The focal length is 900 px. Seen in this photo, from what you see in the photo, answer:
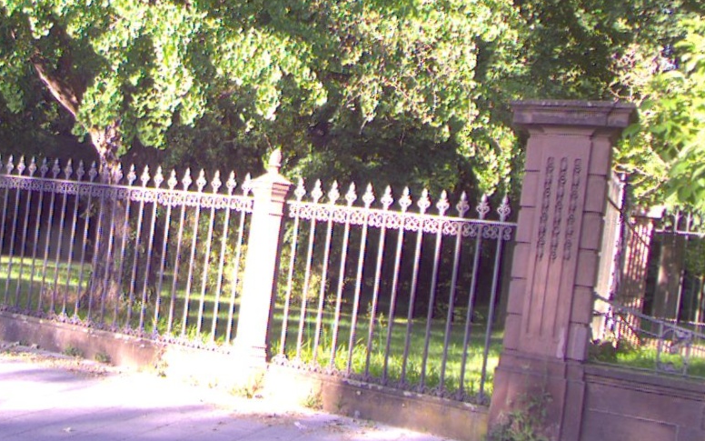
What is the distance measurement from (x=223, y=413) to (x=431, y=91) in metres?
4.80

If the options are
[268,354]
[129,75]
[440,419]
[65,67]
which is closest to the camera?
[440,419]

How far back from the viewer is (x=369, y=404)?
7966 mm

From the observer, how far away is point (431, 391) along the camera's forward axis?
7927mm

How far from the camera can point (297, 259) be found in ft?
27.5

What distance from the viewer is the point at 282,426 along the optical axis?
7179 mm

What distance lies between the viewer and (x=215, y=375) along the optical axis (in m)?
8.48

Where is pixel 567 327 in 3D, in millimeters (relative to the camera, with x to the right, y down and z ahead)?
(1612, 809, 7448)

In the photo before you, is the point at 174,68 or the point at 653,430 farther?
the point at 174,68

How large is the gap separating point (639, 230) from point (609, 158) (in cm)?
790

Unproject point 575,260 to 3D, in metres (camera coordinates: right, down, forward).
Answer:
(1.66, 0.31, 7.46)

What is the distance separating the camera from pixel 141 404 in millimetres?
7409

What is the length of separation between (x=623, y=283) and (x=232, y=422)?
30.0ft

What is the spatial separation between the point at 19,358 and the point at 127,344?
1095mm

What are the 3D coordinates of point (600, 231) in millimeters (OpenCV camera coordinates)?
(1836, 90, 7441)

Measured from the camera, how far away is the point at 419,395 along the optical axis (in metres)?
7.89

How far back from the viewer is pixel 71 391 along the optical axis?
7427mm

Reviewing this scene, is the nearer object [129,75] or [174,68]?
[174,68]

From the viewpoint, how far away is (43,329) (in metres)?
9.18

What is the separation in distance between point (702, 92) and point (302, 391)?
3879 mm

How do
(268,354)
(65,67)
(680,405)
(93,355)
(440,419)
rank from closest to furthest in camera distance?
1. (680,405)
2. (440,419)
3. (268,354)
4. (93,355)
5. (65,67)

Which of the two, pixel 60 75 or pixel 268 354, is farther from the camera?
pixel 60 75

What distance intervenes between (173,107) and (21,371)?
2929mm
